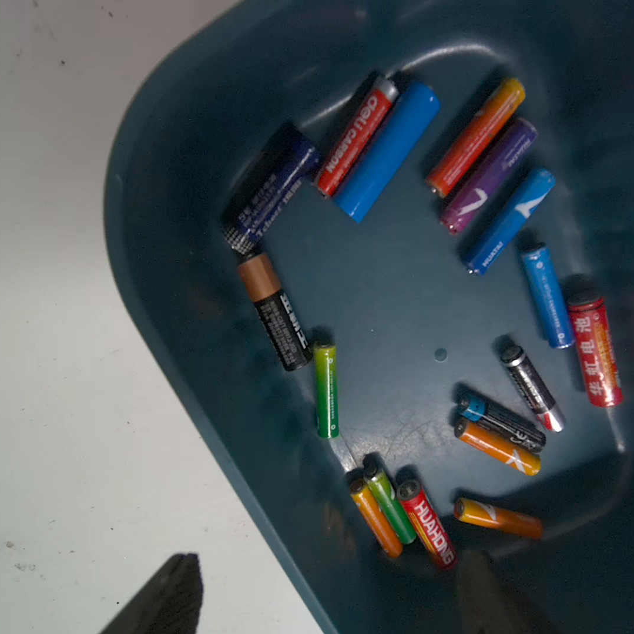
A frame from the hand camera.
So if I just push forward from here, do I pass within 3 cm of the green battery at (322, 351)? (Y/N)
Y
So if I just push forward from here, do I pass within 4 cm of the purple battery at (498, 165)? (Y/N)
N
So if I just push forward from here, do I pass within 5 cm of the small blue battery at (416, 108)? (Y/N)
N
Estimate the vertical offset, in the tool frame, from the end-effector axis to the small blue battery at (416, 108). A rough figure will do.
It's 10 cm up.
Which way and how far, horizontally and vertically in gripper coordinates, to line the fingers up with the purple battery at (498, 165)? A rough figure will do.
The gripper should go 6 cm right and 8 cm up.
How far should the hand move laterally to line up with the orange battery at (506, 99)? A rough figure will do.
Close to 6 cm right.
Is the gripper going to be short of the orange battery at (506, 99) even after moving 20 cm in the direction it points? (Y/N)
N
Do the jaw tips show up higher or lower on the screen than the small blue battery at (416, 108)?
The jaw tips are lower in the photo.
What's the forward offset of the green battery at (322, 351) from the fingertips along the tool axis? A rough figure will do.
Approx. 9 cm.
